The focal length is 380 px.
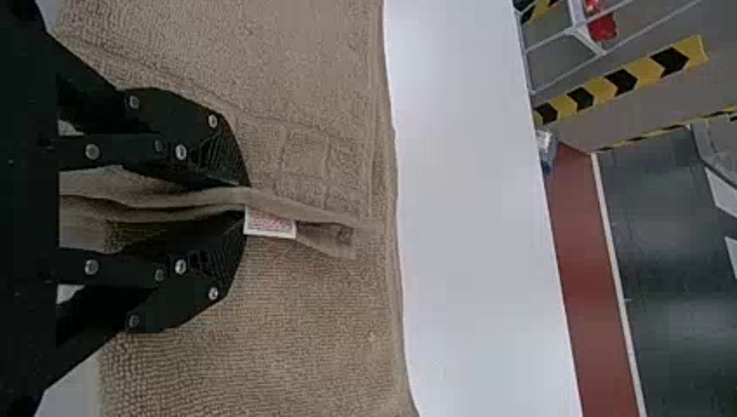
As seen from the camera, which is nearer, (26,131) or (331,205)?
(26,131)

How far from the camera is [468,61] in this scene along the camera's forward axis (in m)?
0.386

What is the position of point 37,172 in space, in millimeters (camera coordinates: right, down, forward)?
(-101, -10, 112)

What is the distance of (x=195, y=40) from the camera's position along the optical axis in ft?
0.675

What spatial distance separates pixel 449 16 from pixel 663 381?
3.268 meters

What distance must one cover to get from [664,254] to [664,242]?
5.49 inches

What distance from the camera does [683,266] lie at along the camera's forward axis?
11.707 ft

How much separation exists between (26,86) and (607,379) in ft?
8.644

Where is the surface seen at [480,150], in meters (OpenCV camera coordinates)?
(0.103, -0.055, 0.364)

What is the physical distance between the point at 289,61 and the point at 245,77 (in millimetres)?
33

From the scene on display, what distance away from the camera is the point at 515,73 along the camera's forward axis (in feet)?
1.437

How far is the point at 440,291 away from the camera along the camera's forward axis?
29.0 cm

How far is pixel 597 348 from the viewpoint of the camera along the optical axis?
6.895 feet

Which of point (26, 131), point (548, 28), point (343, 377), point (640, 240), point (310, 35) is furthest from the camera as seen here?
point (640, 240)

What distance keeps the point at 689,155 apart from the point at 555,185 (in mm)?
3994

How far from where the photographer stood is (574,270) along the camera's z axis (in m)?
2.142

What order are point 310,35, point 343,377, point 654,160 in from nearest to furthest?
1. point 343,377
2. point 310,35
3. point 654,160

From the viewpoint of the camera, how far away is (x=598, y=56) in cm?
178.1

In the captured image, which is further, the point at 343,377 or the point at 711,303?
the point at 711,303

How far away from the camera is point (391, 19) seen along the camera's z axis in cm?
32.8

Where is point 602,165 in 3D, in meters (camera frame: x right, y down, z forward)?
(1.699, -0.305, 2.791)

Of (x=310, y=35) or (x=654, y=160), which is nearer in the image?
(x=310, y=35)

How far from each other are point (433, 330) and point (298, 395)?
0.114m
